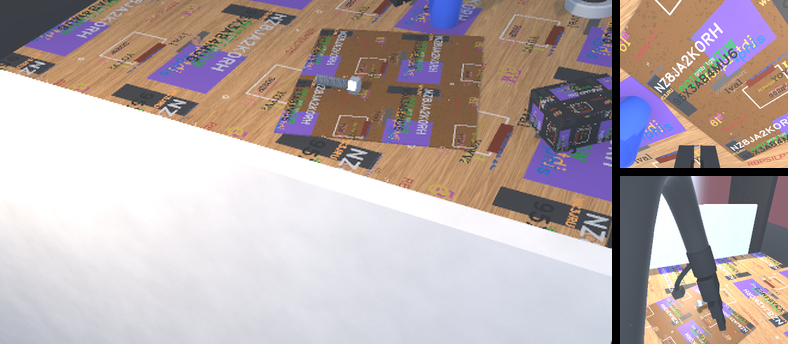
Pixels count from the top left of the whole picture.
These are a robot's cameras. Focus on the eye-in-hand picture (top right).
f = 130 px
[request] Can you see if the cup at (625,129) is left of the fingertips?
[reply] yes
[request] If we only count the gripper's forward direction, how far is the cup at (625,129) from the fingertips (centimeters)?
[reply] 1.3 centimeters
